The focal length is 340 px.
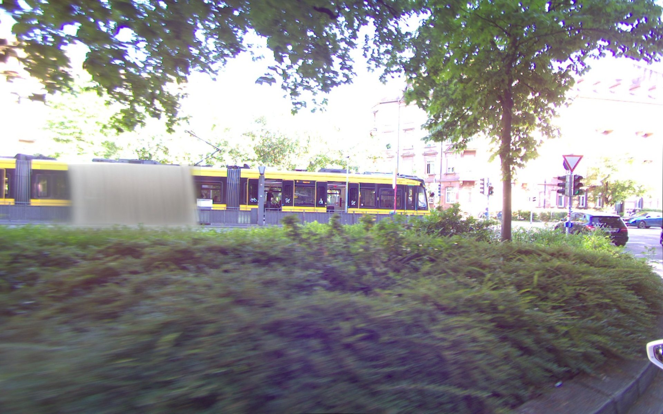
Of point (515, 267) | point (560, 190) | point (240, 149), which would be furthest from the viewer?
point (240, 149)

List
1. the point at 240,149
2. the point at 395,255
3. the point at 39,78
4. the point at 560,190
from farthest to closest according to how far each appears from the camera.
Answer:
the point at 240,149 > the point at 560,190 > the point at 395,255 > the point at 39,78

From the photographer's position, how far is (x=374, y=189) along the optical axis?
22.0 m

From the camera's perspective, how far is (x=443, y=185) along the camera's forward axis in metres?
44.6

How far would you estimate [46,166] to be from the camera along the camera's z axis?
61.6 feet

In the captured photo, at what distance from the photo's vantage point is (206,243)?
177 inches

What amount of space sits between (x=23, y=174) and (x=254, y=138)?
20005mm

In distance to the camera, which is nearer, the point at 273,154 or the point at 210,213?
the point at 210,213

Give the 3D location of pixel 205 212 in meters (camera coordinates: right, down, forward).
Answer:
(-6.88, 0.13, 18.18)

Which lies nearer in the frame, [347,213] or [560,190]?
[560,190]

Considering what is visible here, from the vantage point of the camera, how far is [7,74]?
10.4ft

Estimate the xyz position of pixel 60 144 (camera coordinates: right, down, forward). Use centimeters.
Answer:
(-2628, -598, 3268)

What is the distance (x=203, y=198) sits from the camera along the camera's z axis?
18.2 metres

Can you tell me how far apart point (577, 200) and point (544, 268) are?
5089 cm

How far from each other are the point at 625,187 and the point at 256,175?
42.7 meters

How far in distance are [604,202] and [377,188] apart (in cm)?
3589

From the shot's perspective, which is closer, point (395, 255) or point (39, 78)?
point (39, 78)

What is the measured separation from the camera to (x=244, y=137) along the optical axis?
37.3 m

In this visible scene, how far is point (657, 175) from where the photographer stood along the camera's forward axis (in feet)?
154

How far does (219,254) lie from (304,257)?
3.70ft

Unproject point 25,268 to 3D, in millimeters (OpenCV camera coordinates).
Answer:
(-3421, 631, 3766)

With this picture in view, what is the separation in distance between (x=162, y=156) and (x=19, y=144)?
22.7 m

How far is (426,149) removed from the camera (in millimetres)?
46421
